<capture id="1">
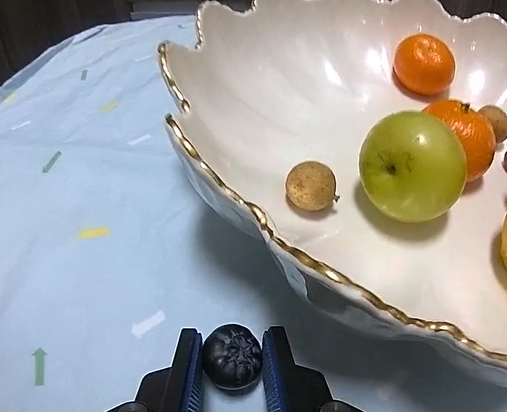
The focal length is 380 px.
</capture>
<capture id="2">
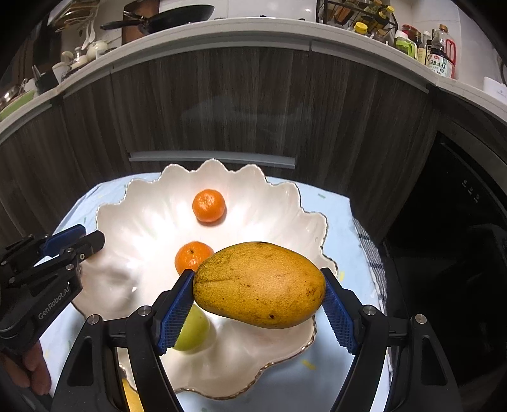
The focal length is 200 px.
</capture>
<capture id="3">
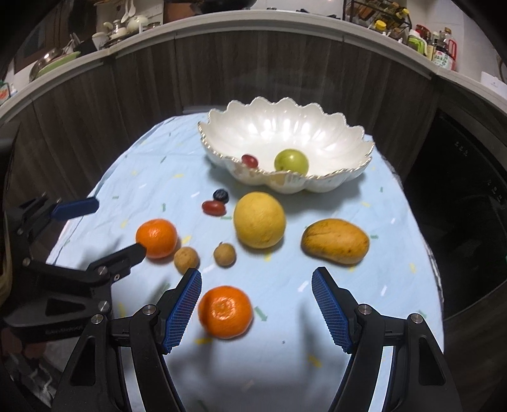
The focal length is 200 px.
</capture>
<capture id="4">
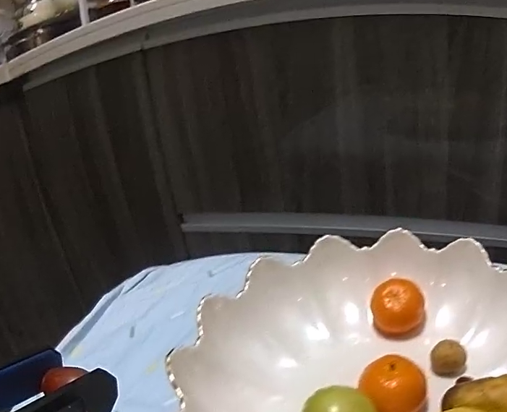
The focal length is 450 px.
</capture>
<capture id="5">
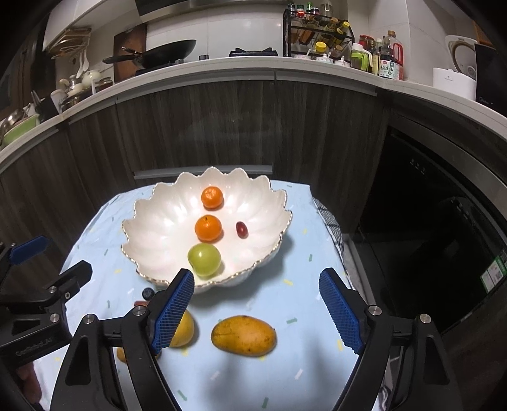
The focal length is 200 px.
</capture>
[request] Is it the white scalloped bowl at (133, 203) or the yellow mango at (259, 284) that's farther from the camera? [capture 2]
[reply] The white scalloped bowl, it's more distant.
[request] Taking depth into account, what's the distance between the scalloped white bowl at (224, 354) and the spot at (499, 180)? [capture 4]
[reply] roughly 46.1 centimeters
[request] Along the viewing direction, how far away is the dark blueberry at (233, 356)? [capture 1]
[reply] 11.6 centimeters from the camera.
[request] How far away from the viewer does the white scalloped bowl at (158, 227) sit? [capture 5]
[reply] Looks like 34.3 centimeters.
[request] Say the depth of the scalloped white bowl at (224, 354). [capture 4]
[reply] Maybe 31.8 centimeters.
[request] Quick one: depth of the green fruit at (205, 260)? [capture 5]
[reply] That's 25.3 centimeters.
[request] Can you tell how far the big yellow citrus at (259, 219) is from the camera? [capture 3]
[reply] Around 18.0 centimeters.
